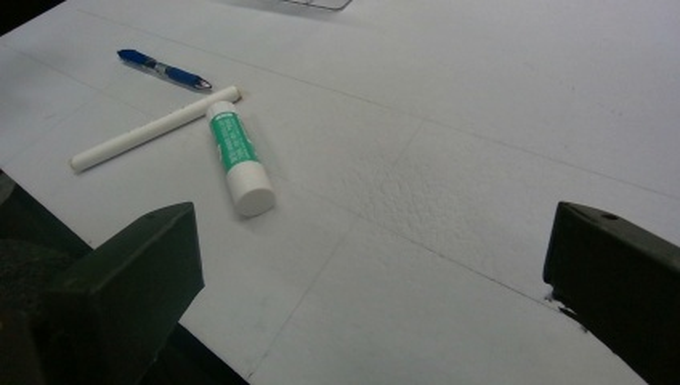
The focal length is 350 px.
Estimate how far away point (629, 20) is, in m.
0.282
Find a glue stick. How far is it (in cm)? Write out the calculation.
Position in the image: (249, 185)
Opposite edges: (223, 163), (255, 152)
Span in the image = √((255 - 223)² + (163 - 152)²) = 34 px
Physical span ≈ 2.2 cm
Depth = focal length × physical span / span in the image = 350 × 2.2 / 34 = 22.6 cm
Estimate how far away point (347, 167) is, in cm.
24.1
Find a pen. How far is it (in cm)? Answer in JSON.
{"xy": [135, 58], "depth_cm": 35.6}
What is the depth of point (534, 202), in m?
0.205
